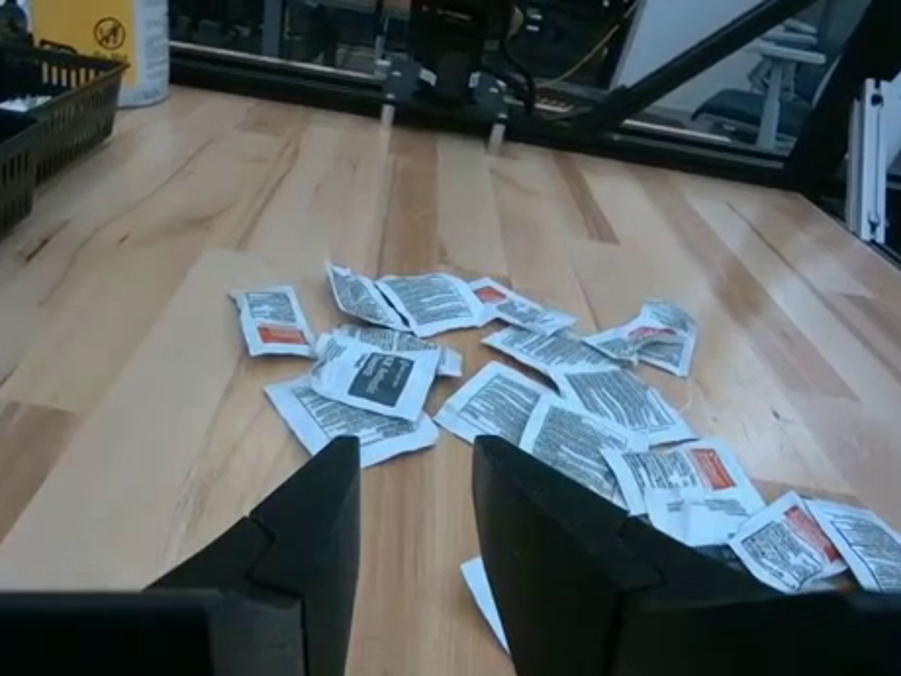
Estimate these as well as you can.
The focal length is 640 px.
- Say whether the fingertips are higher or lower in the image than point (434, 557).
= higher
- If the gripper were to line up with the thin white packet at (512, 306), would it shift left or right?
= right
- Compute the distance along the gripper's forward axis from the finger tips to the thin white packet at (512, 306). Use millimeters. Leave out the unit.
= 238
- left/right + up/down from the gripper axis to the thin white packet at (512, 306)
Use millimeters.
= 70 right and 36 down
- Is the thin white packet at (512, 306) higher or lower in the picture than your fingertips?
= higher
